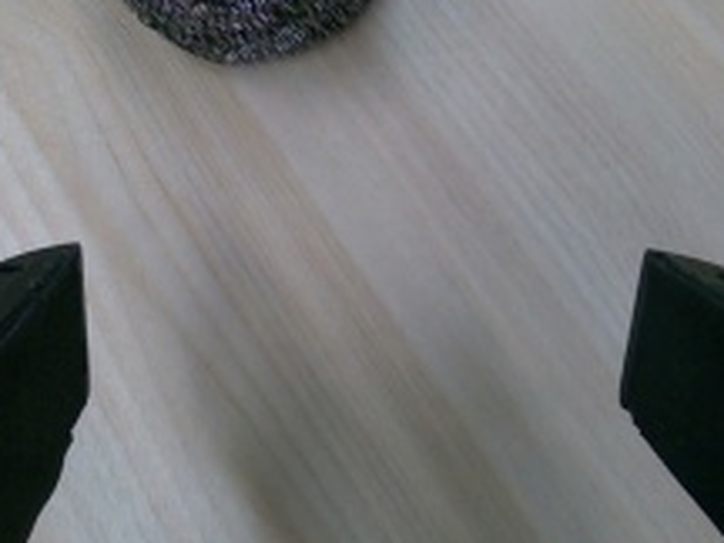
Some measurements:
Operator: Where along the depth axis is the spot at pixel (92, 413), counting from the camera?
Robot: Maybe 13.6 cm.
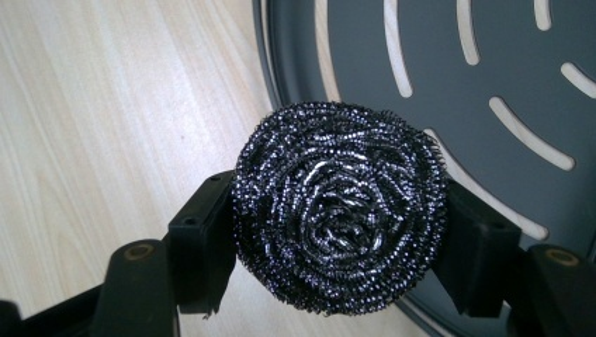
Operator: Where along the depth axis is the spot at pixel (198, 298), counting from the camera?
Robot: Maybe 7.1 cm.
